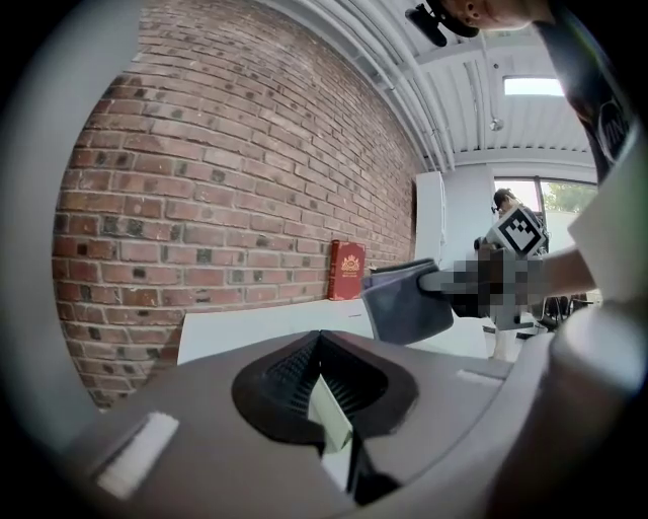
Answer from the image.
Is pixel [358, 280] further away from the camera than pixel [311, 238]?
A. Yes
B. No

A. Yes

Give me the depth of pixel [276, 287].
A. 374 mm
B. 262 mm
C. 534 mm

C. 534 mm

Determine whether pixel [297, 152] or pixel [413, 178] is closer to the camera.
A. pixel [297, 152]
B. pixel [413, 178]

A. pixel [297, 152]

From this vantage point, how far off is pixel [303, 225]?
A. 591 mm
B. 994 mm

A. 591 mm

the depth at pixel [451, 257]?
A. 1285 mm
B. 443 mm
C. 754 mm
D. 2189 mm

D. 2189 mm

